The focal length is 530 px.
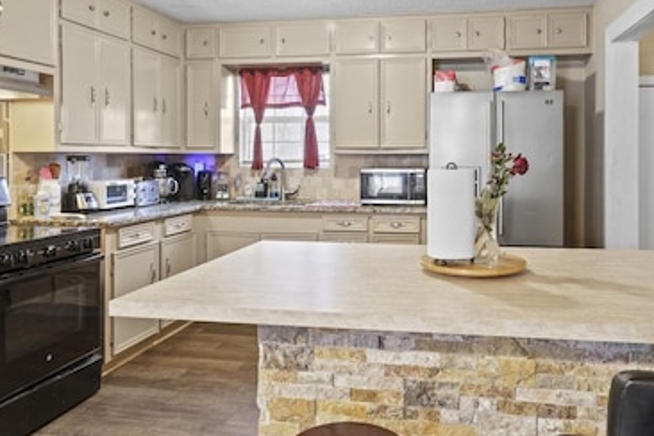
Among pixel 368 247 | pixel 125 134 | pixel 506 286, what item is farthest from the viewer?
pixel 125 134

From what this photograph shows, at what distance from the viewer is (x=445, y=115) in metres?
3.81

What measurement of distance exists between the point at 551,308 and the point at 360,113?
10.9ft

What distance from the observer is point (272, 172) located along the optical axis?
4.90 metres

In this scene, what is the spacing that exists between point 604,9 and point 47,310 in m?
3.84

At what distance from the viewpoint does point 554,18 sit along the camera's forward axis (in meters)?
3.79

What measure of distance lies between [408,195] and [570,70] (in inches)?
67.2

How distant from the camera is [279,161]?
192 inches

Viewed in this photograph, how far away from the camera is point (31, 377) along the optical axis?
278 cm

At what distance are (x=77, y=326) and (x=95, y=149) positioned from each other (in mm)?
1222

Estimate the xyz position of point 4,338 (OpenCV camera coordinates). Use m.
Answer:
(-1.43, 0.52, 2.62)

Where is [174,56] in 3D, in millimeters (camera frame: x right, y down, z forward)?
(-1299, -1406, 4572)

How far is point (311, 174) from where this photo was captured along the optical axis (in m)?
4.86

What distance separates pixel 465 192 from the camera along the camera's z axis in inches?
59.5

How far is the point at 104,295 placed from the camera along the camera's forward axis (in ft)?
11.2

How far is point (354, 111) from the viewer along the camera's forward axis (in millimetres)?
4375

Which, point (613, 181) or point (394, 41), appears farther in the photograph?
point (394, 41)

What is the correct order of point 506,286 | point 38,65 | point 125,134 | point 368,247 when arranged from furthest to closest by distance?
point 125,134
point 38,65
point 368,247
point 506,286

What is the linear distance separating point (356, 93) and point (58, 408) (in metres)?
2.90

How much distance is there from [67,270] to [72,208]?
0.91 m

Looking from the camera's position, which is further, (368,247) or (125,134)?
(125,134)

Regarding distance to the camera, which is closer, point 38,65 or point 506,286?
point 506,286

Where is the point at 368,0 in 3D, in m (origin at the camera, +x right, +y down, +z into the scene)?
(0.32, -1.62, 3.76)
